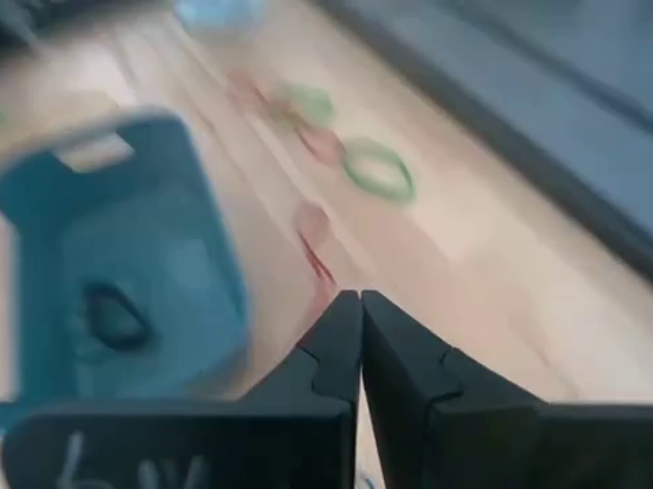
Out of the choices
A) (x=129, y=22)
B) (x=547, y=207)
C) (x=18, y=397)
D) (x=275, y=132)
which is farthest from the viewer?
(x=129, y=22)

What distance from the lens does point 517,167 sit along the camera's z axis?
1.223 feet

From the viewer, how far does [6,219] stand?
29.0 centimetres

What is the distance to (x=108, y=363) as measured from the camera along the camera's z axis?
28.9cm

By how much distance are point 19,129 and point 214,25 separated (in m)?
0.240

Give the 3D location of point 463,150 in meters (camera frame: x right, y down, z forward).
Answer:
(0.120, -0.083, 0.392)

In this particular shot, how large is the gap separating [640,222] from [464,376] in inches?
13.24

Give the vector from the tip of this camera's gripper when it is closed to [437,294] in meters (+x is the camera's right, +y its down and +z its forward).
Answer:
(0.072, 0.017, 0.206)

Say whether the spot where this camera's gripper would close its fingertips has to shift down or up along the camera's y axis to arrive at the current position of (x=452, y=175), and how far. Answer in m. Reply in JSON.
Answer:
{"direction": "up", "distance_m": 0.077}

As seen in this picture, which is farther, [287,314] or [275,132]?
[275,132]

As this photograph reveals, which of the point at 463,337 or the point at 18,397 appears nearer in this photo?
the point at 18,397

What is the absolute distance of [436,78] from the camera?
42.6 centimetres

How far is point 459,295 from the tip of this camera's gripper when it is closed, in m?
0.224

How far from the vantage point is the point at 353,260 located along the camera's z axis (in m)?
0.334

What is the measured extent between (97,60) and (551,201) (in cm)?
49.0

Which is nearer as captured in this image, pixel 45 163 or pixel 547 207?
pixel 45 163

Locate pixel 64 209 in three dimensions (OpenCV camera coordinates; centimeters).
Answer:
(-20.5, -2.7, 33.7)

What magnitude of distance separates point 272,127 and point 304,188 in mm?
83

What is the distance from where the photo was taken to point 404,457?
6.7 cm

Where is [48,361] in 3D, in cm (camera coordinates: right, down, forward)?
(-17.4, 7.4, 26.8)

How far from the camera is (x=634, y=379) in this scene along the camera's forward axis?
279mm

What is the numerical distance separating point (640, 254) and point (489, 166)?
0.128 m

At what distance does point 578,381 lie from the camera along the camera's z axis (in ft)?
0.917

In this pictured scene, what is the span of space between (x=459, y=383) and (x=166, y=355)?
265 millimetres

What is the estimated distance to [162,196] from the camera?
362 mm

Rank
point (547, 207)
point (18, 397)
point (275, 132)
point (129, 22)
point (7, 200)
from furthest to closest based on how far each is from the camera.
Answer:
point (129, 22), point (275, 132), point (547, 207), point (7, 200), point (18, 397)

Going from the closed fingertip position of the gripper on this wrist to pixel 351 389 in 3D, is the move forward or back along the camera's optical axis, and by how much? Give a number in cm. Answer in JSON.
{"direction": "back", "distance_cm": 4.8}
